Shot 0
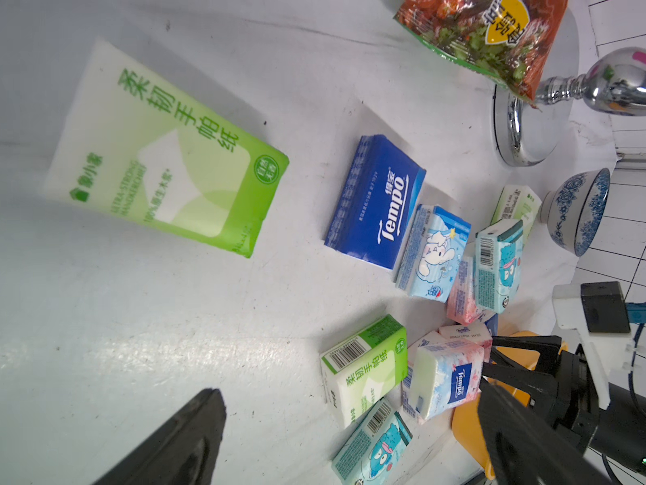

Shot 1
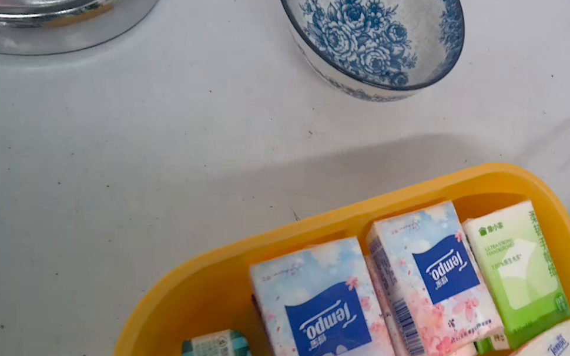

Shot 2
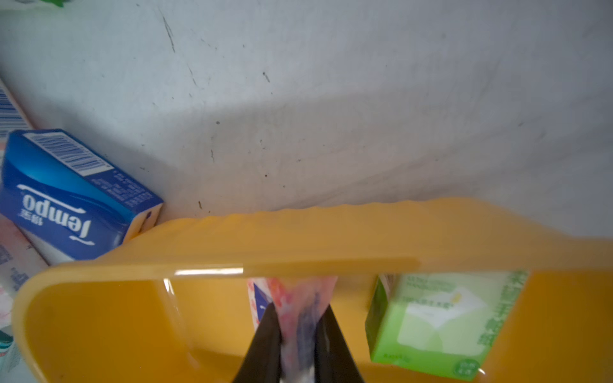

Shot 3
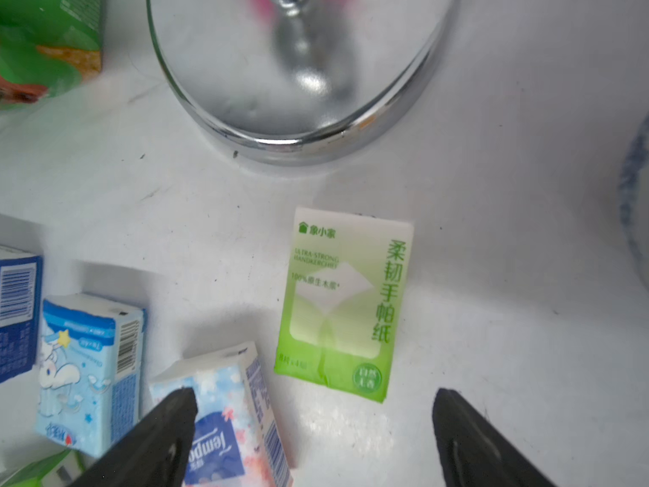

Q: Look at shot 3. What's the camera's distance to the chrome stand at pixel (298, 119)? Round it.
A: Looking through the camera, the chrome stand at pixel (298, 119) is about 13 cm away.
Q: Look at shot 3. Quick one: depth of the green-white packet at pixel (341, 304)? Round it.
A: The distance between the lens and the green-white packet at pixel (341, 304) is 12 cm.
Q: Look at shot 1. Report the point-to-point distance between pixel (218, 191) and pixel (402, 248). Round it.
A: Between pixel (218, 191) and pixel (402, 248), the distance is 11 cm.
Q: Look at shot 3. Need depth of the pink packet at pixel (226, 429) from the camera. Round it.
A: The distance from the camera to the pink packet at pixel (226, 429) comes out to 14 cm.
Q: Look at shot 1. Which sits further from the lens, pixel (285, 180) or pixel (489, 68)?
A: Between pixel (285, 180) and pixel (489, 68), the one that lies farther from the camera is pixel (489, 68).
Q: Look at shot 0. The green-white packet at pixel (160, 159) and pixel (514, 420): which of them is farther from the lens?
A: Of the green-white packet at pixel (160, 159) and pixel (514, 420), the more distant from the viewpoint is the green-white packet at pixel (160, 159).
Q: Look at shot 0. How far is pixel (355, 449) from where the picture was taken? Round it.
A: Pixel (355, 449) lies at roughly 25 cm from the camera.
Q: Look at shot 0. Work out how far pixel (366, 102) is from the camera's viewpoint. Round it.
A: The z-distance from the camera to pixel (366, 102) is 18 cm.
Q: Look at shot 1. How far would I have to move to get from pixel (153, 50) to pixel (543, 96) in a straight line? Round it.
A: Pixel (153, 50) and pixel (543, 96) sit about 29 cm from each other.
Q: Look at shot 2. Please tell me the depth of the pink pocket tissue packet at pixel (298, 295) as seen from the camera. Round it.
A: In camera coordinates, the pink pocket tissue packet at pixel (298, 295) has a depth of 8 cm.
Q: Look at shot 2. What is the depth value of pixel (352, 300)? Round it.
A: The distance from the camera to pixel (352, 300) comes out to 14 cm.
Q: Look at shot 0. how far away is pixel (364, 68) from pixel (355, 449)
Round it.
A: The direct distance between pixel (355, 449) and pixel (364, 68) works out to 29 cm.
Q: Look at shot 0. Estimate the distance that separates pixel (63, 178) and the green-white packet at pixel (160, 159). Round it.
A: A string stretched from pixel (63, 178) to the green-white packet at pixel (160, 159) would measure 3 cm.
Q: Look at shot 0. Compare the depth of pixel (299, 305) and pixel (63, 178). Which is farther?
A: For pixel (299, 305) versus pixel (63, 178), the deeper object is pixel (299, 305).
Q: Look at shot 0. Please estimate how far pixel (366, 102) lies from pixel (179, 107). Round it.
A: The estimated distance from pixel (179, 107) to pixel (366, 102) is 12 cm.
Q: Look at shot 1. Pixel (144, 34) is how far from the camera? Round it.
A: In camera coordinates, pixel (144, 34) has a depth of 28 cm.
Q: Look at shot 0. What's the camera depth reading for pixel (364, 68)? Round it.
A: Pixel (364, 68) has a depth from the camera of 17 cm.
